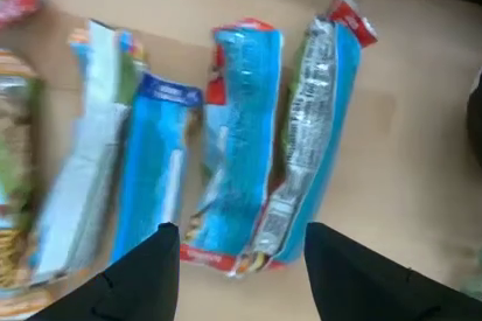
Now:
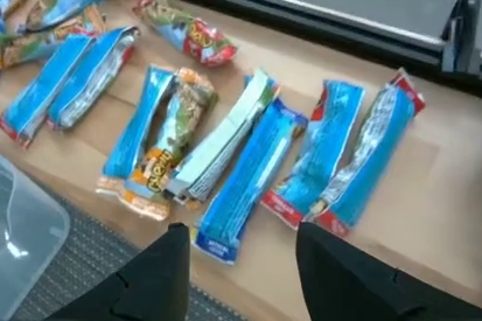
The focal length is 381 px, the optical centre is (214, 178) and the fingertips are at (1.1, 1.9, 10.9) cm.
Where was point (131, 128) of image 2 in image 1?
out of view
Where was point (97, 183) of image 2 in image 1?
out of view
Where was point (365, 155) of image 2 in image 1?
[308, 168]
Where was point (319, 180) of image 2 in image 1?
[246, 211]
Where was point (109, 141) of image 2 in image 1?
out of view
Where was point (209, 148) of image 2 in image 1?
[69, 209]
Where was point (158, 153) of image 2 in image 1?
out of view
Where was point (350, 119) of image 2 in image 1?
[272, 99]
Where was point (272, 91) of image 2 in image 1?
[131, 61]
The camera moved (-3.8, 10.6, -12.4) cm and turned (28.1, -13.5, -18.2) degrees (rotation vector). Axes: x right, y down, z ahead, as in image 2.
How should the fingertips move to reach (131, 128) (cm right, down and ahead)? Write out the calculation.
Same point in image 1: out of view, so can't triangulate
Depth: about 31.3 cm
Right of the camera = (x - centre x) * depth / focal length = (131 - 214) * 31.3 / 381 = -6.8 cm
Down from the camera = (y - centre y) * depth / focal length = (128 - 178) * 31.3 / 381 = -4.1 cm
Offset = (right, down, depth) - fingertips = (-6.8, -4.1, 31.3) - (1.1, 1.9, 10.9) = (-7.9, -6.0, 20.4) cm
Is that point where the fingertips would close? no
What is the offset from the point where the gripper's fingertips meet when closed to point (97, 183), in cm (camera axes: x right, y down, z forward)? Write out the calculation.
Same point in image 1: out of view, so can't triangulate
Depth: about 30.4 cm
Right of the camera = (x - centre x) * depth / focal length = (97 - 214) * 30.4 / 381 = -9.3 cm
Down from the camera = (y - centre y) * depth / focal length = (183 - 178) * 30.4 / 381 = 0.4 cm
Offset = (right, down, depth) - fingertips = (-9.3, 0.4, 30.4) - (1.1, 1.9, 10.9) = (-10.4, -1.5, 19.5) cm
Is that point where the fingertips would close? no
